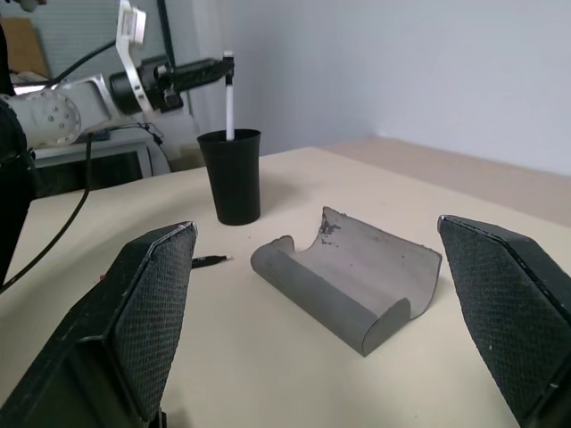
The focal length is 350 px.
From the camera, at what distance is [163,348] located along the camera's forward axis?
74 mm

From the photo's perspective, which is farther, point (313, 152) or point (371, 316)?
point (313, 152)

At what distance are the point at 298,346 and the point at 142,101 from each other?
0.315 meters

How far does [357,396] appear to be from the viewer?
0.718ft

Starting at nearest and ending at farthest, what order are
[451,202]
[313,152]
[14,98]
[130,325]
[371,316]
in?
[130,325] < [371,316] < [14,98] < [451,202] < [313,152]

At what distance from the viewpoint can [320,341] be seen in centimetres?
26.7

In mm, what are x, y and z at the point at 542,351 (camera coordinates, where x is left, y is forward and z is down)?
(-46, 62, 24)

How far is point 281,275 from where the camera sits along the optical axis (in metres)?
0.320

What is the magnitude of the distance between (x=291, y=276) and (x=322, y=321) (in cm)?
4.9

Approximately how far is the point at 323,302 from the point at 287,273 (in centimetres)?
4.8

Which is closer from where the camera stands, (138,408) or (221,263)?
(138,408)

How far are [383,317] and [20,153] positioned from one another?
14.86 inches

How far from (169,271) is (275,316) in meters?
0.229

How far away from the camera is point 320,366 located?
0.244m

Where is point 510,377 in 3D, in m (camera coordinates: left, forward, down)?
(-0.046, 0.070, 0.033)

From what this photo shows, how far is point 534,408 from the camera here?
64 millimetres

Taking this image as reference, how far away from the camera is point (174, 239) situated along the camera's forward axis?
8.4cm

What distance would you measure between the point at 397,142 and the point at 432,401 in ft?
2.296

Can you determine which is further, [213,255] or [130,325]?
[213,255]

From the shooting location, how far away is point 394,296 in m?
0.302

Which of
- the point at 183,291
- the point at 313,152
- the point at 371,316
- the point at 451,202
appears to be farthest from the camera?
the point at 313,152

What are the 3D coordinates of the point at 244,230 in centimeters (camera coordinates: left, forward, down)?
(4.9, 45.2, 2.1)

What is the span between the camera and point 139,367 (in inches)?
2.51
